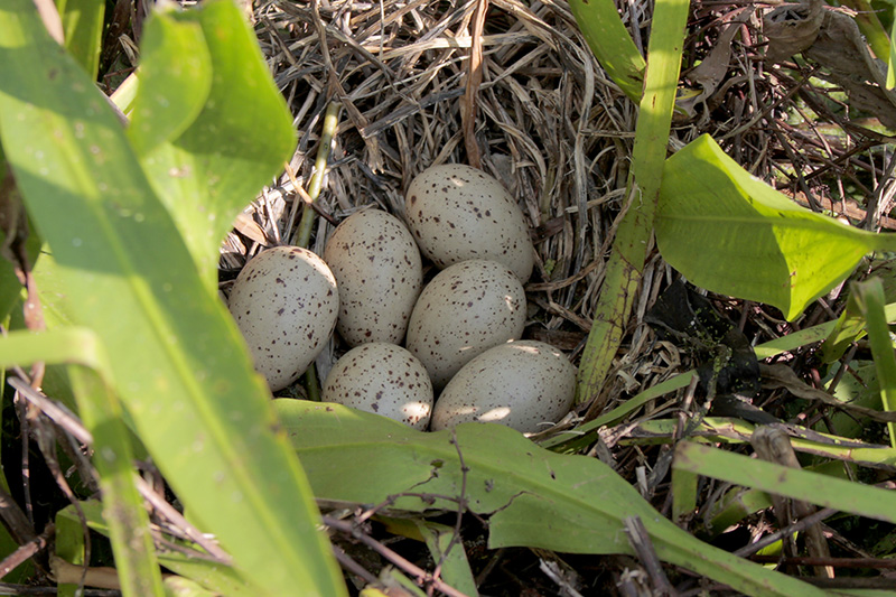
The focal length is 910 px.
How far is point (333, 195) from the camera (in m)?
0.302
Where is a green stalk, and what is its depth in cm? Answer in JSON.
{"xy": [317, 176], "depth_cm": 28.9}
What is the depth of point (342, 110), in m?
0.300
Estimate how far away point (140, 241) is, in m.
0.146
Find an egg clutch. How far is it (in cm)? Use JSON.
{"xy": [410, 313], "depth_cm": 29.1}
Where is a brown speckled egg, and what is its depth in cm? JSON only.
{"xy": [285, 310], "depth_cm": 26.0}
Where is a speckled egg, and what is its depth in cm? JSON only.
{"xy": [510, 389], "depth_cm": 24.9}
